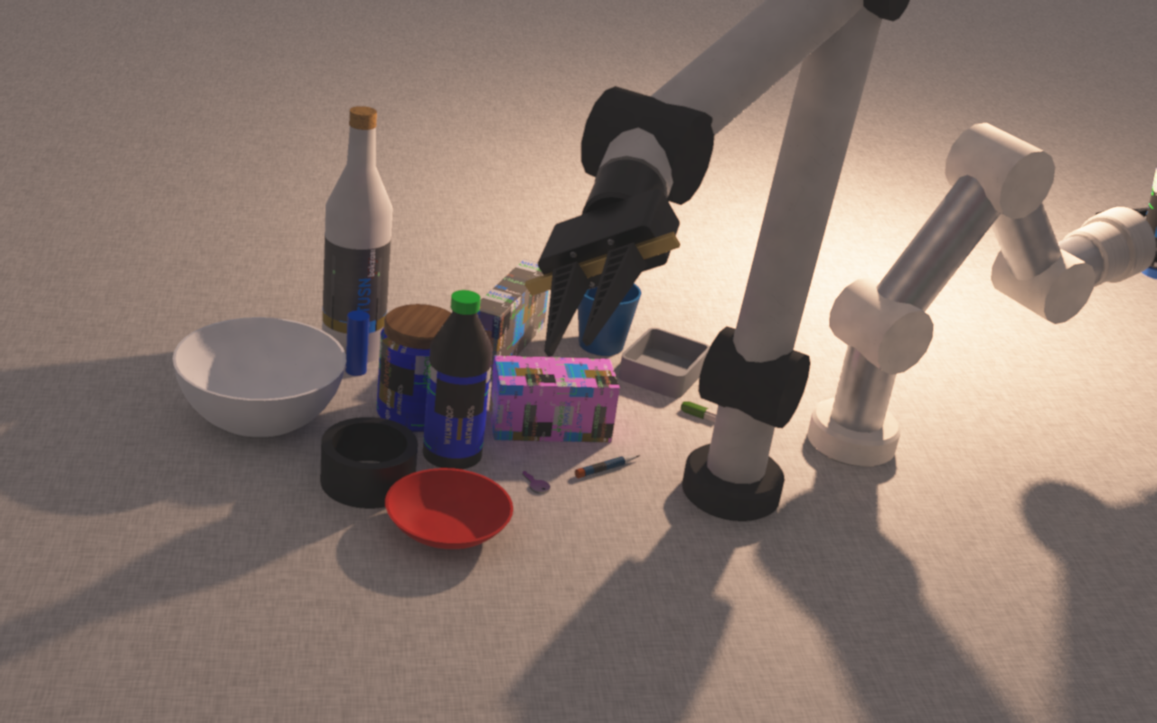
[INFO] lens-to-box at x=513, y=312 distance: 163 cm
[INFO] distance from the point at x=712, y=139 to the box at x=513, y=312: 50 cm
[INFO] Distance (the bowl at x=259, y=373, the point at x=1017, y=220): 86 cm
[INFO] closer to camera (the point at x=712, y=139 vs the bowl at x=259, y=373): The point at x=712, y=139
[INFO] range to the point at x=401, y=295: 179 cm
[INFO] est. distance the point at x=233, y=285 to the point at x=823, y=421: 77 cm
